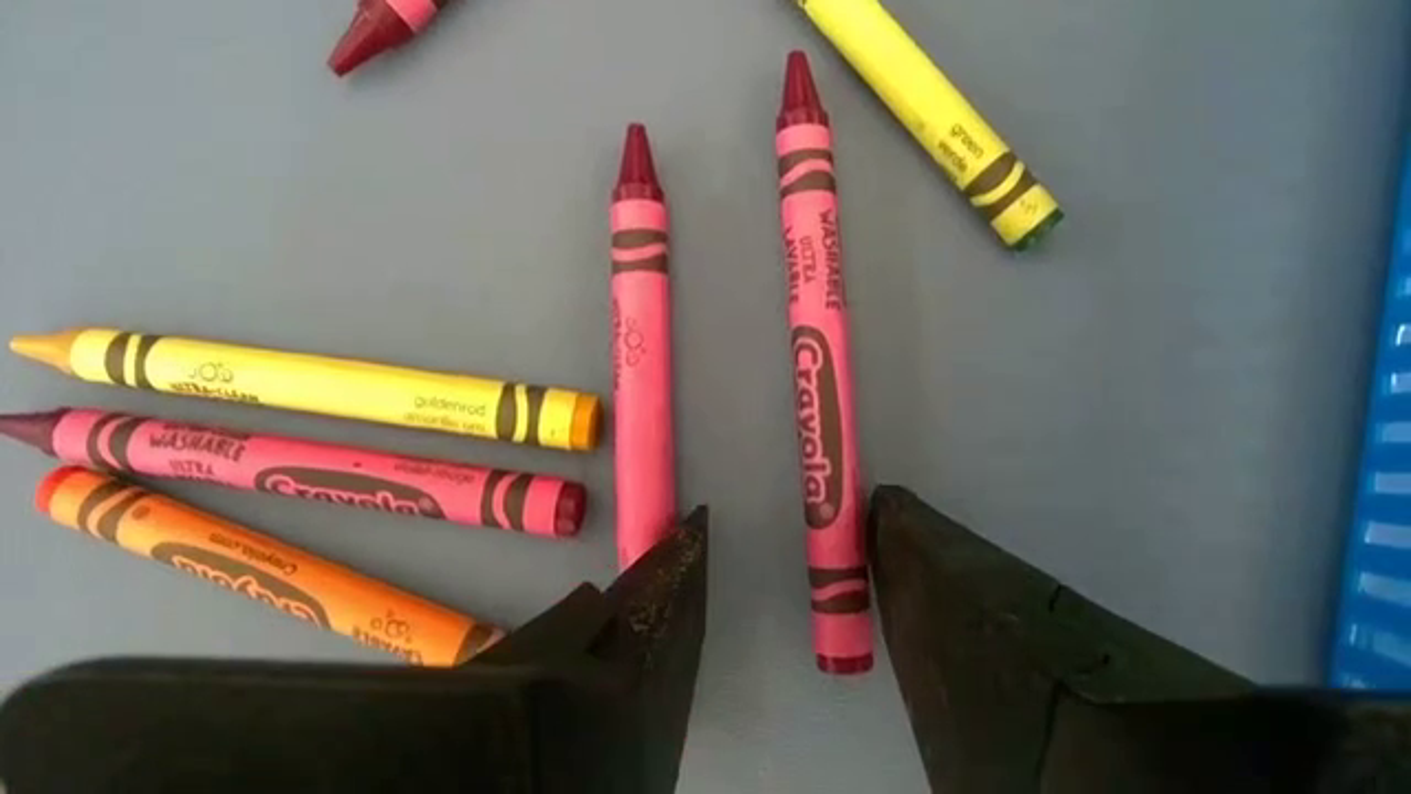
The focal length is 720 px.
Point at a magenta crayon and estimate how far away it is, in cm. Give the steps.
Location: (821, 378)
Endpoints: (799, 53), (846, 673)
Span in pixels = sqrt((846 - 799)**2 + (673 - 53)**2) = 622 px
True span ~ 9.0 cm
Distance = focal length * true span / span in pixels = 720 * 9.0 / 622 = 10.4 cm
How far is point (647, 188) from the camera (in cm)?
10.4
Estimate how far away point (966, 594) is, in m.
0.075
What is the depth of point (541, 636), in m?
0.063
